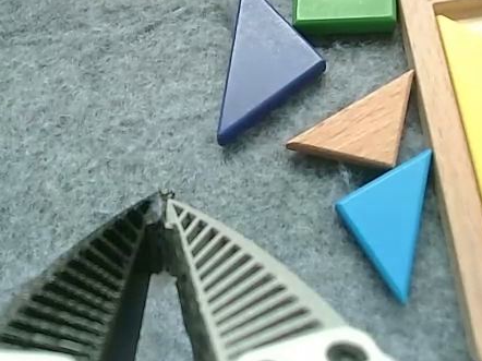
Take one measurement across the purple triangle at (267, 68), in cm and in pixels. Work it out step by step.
Real span: about 3.1 cm
Endpoints: (229, 62), (316, 77)
Span in pixels = sqrt((316 - 229)^2 + (77 - 62)^2) = 88 px
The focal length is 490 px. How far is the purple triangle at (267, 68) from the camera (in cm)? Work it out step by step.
Depth = focal length * real span / span in pixels = 490 * 3.1 / 88 = 17.3 cm
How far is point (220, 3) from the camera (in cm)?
19.6
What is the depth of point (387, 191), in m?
0.148
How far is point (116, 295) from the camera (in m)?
0.093
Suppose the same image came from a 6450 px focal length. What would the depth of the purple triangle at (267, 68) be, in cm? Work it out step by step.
Depth = focal length * real span / span in pixels = 6450 * 3.1 / 88 = 227.2 cm
